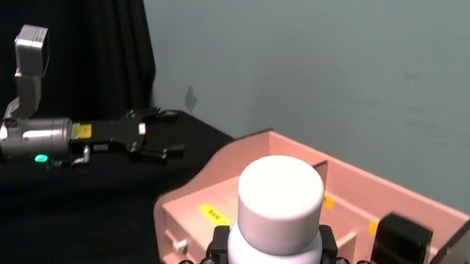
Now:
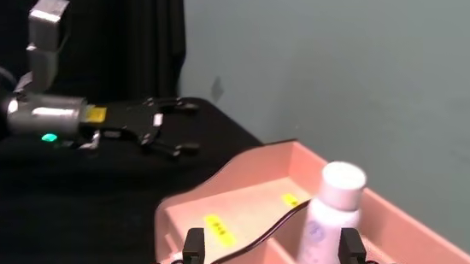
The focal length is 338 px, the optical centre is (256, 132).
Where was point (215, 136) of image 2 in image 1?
[195, 141]
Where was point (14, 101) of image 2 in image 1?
[3, 127]
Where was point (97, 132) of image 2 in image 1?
[87, 147]
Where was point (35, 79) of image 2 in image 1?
[22, 104]
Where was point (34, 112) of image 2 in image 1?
[24, 135]
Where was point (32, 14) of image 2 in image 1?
[18, 42]
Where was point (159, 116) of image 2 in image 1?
[142, 125]
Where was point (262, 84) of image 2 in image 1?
[233, 86]
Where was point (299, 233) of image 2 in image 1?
hidden
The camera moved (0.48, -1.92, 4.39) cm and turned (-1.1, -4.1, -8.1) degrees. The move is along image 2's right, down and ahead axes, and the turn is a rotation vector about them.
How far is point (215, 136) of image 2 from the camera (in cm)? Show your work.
Same point in image 1: (195, 141)
Lens distortion: small
Without the rotation = (195, 141) rotated by (1.1, 4.1, 8.1) degrees = (219, 128)
Shift in y = 128 - 136 = -8 px, too small to triangulate
Depth ~ 75.2 cm
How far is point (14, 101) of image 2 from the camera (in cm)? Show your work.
Same point in image 1: (3, 127)
Lens distortion: small
Without the rotation = (3, 127) rotated by (1.1, 4.1, 8.1) degrees = (42, 89)
Shift in x = 42 - 14 = 28 px
Pixels from centre = 42 - 256 = -214 px
Depth = (focal length * move right - pixels from centre * move ahead) / shift = (338 * 0.48 - (-214) * 4.39) / 28 = (162.24 - (-939.46)) / 28 = 1101.7 / 28 = 39.3 cm
